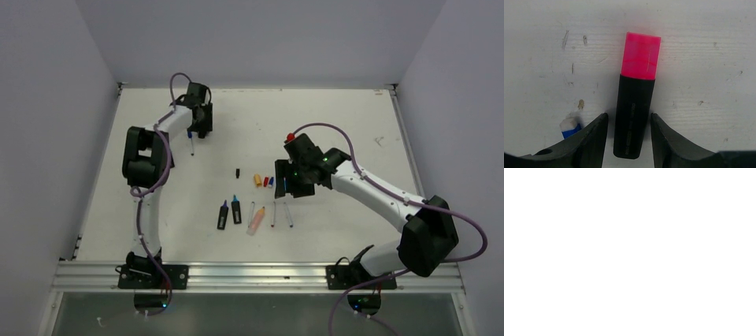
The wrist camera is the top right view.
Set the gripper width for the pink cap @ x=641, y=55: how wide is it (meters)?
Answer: Measured across, the pink cap @ x=641, y=55 comes to 0.025 meters.
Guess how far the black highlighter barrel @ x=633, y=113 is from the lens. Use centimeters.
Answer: The black highlighter barrel @ x=633, y=113 sits 13.5 centimeters from the camera.
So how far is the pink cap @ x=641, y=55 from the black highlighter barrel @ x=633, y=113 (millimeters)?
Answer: The real-world distance between the pink cap @ x=641, y=55 and the black highlighter barrel @ x=633, y=113 is approximately 45 millimeters.
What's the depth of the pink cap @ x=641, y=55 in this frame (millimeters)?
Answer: The depth of the pink cap @ x=641, y=55 is 124 millimeters.
